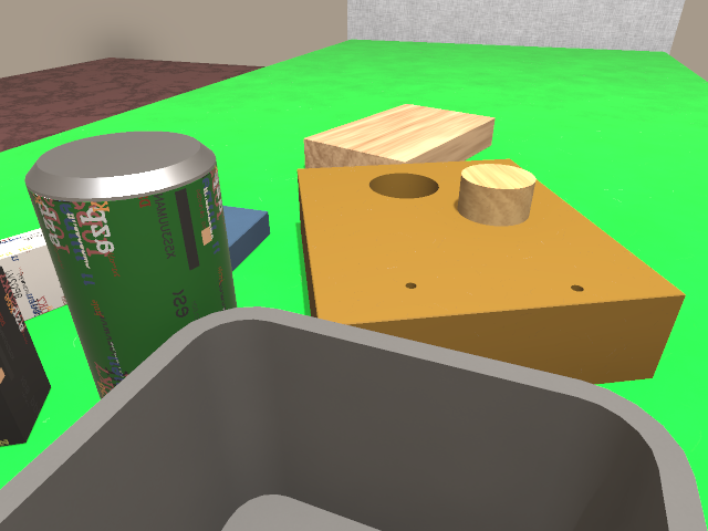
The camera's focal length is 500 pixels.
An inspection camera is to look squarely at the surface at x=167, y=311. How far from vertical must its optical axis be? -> 90°
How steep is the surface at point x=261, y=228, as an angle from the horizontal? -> 90°
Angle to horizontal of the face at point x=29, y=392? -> 90°
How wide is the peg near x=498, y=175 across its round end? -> 43 millimetres
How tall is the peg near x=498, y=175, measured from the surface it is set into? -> 23 millimetres
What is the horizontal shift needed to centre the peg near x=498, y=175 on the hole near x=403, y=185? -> 68 millimetres
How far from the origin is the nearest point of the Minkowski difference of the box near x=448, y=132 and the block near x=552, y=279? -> 58 millimetres
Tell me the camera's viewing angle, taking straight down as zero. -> 60°
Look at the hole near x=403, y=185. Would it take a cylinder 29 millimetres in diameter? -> Yes
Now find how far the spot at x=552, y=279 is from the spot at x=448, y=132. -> 327 millimetres
